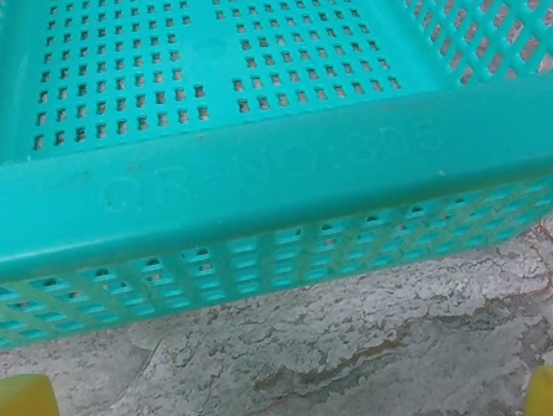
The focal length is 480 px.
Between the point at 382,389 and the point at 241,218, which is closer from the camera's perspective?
the point at 241,218

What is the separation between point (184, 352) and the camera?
15.5 cm

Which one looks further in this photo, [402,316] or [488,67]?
[488,67]

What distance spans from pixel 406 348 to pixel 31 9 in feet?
0.852

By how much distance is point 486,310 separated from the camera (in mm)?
161

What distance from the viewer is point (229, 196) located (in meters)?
0.078

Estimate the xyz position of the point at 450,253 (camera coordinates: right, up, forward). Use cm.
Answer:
(6.2, -1.6, 17.1)

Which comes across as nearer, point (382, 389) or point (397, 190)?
point (397, 190)

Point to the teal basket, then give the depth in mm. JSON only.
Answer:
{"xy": [261, 187], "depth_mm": 79}

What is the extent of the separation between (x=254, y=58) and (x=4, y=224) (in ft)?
0.612

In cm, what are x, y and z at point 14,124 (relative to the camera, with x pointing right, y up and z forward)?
(-11.4, 3.6, 21.2)

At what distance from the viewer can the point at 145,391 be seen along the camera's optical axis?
14.8 cm

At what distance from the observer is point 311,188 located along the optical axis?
0.258ft

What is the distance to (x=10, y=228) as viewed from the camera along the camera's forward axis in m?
0.074

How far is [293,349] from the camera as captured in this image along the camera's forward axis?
0.155 meters

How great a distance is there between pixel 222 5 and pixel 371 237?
19.4 centimetres

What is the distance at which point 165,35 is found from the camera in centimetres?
25.4
